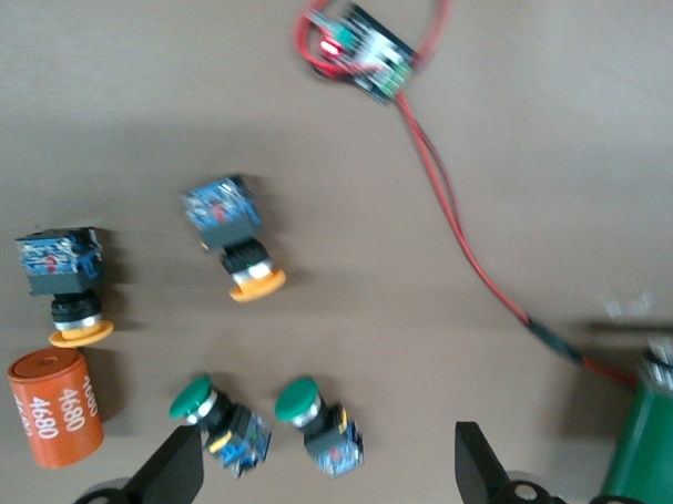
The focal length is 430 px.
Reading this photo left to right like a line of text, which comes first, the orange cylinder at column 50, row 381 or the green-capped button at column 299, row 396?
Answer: The orange cylinder.
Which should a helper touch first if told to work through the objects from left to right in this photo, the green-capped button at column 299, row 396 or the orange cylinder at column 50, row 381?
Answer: The orange cylinder.
